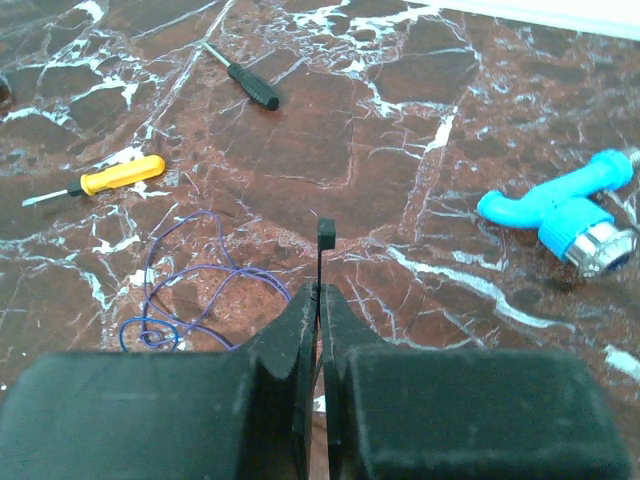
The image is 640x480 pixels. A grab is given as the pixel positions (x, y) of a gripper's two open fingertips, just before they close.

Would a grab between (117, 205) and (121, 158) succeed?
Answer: Yes

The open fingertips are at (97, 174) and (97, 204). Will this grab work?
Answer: Yes

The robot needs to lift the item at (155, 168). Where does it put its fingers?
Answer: [[108, 163], [117, 205]]

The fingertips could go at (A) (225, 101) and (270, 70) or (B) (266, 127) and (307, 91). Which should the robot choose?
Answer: A

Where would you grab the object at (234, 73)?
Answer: [[235, 100], [268, 78]]

